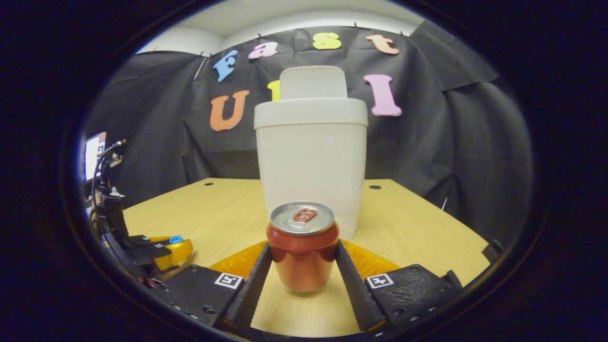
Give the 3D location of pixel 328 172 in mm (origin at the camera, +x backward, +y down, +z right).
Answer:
(-245, -9, 38)

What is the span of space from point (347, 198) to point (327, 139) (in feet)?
0.39

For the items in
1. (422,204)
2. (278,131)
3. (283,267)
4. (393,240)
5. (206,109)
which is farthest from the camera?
(206,109)

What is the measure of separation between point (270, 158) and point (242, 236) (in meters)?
0.21

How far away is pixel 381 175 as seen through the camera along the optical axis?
2.466ft

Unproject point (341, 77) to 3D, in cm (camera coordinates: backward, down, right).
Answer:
(-34.4, -33.1, 10.6)

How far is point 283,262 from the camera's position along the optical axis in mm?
110

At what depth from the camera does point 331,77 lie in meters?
0.35

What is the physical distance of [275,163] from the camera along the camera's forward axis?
251 mm

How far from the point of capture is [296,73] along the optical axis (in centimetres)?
35.4

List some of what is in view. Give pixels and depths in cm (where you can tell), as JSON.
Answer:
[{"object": "bin", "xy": [311, 162], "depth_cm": 24.2}, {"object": "lid", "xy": [312, 82], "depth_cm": 36.2}, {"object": "paper", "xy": [176, 239]}, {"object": "red pop can", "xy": [302, 251], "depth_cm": 10.0}]

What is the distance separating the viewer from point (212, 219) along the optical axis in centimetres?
36.8

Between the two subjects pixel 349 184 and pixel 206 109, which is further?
pixel 206 109

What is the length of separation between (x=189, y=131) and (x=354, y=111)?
45.88 inches

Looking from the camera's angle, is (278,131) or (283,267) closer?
(283,267)

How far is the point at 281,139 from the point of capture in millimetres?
236

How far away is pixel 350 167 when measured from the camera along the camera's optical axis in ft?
0.79

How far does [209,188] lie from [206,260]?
1.872 feet
